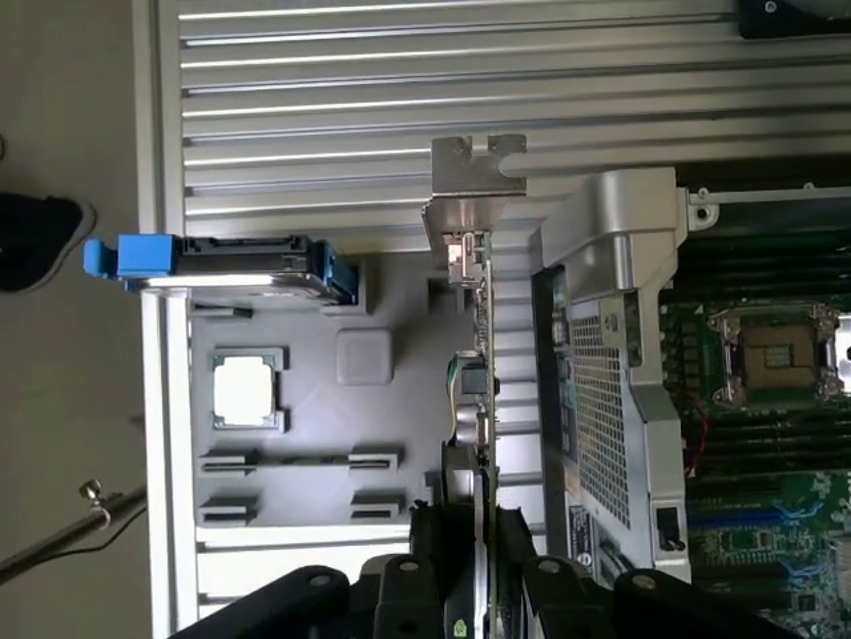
<question>Is the CPU socket small enough across to fit a 20cm opening?</question>
<answer>Yes.</answer>
<question>How far is the CPU socket from where the picture was taken?</question>
<answer>Around 38.7cm.</answer>
